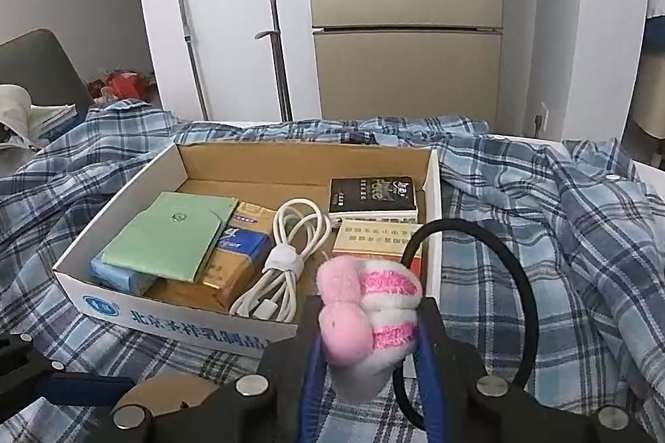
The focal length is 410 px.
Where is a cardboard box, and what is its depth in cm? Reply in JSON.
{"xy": [268, 171], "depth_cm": 35.6}
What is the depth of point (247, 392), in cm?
7.3
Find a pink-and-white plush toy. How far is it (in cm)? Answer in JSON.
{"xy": [368, 316], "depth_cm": 10.1}
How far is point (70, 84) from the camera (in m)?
0.917
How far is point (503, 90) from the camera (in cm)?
163.3
